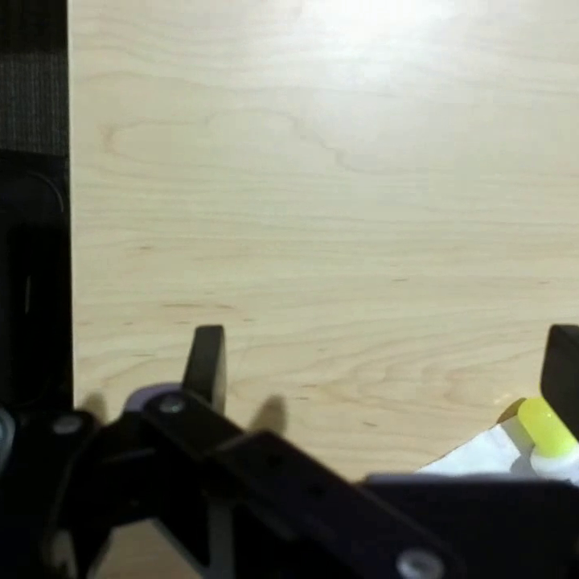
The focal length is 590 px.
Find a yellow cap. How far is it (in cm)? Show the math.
Location: (554, 441)
Endpoints: (523, 402), (563, 454)
Size in pixels = sqrt((563 - 523)^2 + (454 - 402)^2) = 66 px
Physical size ≈ 3.5 cm
Distance = focal length * physical size / size in pixels = 590 * 3.5 / 66 = 31.3 cm
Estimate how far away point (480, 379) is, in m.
0.341
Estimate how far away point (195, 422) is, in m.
0.109
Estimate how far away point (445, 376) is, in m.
0.338
